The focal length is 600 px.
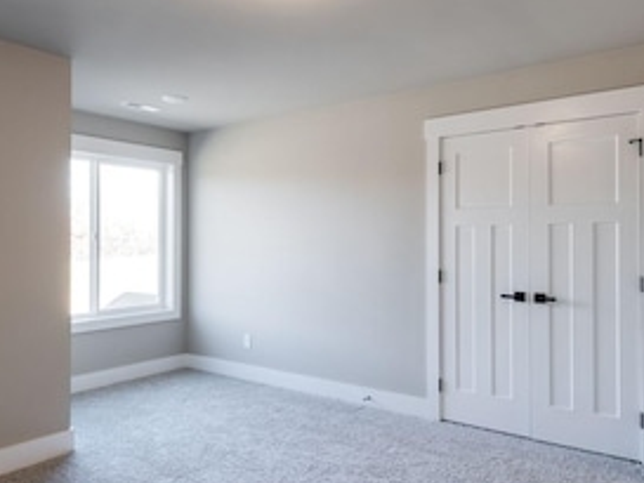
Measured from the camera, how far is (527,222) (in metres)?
4.04

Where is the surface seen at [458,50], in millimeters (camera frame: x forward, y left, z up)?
(3696, -814, 1165)

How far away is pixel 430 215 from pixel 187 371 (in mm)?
2923

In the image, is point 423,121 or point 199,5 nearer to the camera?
point 199,5

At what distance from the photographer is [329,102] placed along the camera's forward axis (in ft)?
16.2

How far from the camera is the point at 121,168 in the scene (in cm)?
549

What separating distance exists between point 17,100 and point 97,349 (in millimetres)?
2544

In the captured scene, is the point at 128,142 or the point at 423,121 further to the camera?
the point at 128,142

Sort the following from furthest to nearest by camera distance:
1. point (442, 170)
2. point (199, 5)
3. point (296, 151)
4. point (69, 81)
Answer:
point (296, 151) → point (442, 170) → point (69, 81) → point (199, 5)

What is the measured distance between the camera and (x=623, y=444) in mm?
3716

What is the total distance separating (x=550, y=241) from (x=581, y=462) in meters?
1.33

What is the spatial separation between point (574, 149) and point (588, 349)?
1.24 m

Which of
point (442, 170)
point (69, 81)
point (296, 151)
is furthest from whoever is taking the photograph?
point (296, 151)

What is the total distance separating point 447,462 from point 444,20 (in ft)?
8.24

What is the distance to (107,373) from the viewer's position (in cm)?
524

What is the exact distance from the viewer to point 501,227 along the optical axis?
4.15 m

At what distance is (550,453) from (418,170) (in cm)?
209

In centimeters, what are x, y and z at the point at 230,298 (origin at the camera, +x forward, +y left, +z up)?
(568, 90, -53)

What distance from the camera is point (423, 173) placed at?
453 cm

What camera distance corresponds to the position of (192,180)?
5958 millimetres

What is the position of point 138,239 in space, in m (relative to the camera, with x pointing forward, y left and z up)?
(5.65, 1.78, 0.03)

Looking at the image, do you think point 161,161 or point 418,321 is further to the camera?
point 161,161

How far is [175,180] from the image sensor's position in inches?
232
